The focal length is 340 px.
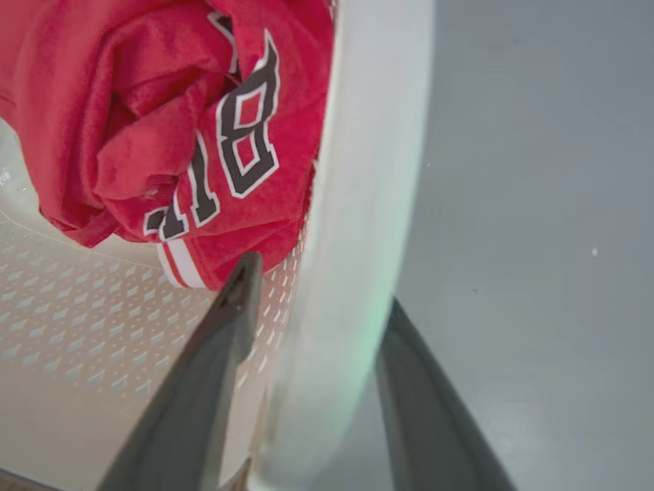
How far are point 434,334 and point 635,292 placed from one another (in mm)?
129

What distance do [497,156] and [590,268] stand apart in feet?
0.32

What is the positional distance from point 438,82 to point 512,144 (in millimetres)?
57

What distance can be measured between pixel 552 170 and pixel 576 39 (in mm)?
70

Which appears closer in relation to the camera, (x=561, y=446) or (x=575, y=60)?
(x=575, y=60)

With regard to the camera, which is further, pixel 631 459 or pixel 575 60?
pixel 631 459

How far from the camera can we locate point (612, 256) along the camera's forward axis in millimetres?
222

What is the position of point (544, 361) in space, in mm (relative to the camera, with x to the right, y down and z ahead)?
(153, 82, 249)

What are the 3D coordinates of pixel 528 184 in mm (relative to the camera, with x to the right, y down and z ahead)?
(122, -37, 213)

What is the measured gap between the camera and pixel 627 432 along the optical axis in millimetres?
261

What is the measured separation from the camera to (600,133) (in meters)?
0.20

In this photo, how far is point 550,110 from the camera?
0.20 metres

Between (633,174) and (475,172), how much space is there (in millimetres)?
90

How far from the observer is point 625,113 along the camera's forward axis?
0.20 metres

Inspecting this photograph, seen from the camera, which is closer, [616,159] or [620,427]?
[616,159]

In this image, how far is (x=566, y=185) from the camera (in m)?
0.21

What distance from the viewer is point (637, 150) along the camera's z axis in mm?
201

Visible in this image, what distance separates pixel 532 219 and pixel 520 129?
2.23 inches

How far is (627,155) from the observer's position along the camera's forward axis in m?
0.20

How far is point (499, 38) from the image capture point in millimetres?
187

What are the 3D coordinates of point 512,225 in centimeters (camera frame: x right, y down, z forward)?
(11.7, -1.3, 22.2)
